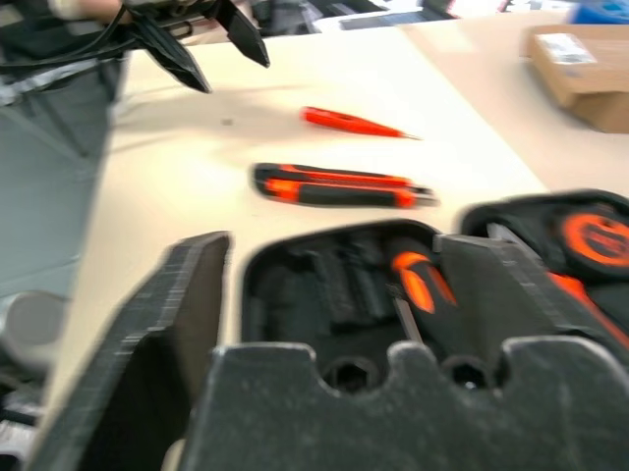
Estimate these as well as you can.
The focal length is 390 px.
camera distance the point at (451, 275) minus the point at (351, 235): -170 mm
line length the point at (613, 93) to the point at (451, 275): 343 mm
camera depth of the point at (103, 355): 61 mm
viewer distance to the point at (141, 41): 328 mm
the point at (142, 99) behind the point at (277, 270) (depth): 169 mm
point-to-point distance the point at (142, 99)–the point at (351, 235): 309 mm
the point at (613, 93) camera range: 325 mm
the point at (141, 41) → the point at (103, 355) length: 343 mm
